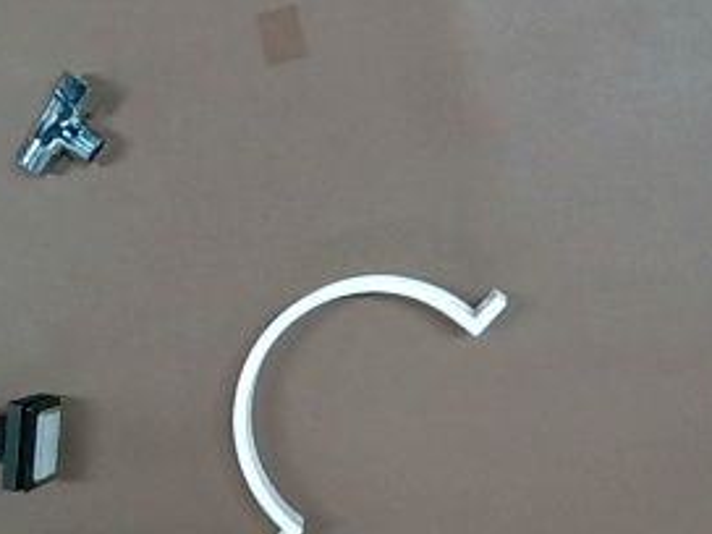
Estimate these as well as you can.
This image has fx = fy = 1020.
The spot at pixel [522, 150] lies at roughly 57.6 centimeters from the camera.
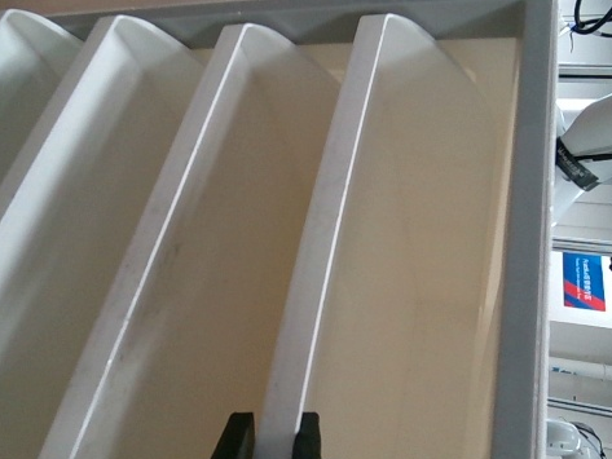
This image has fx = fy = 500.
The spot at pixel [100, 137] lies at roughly 25.1 centimeters from the camera.
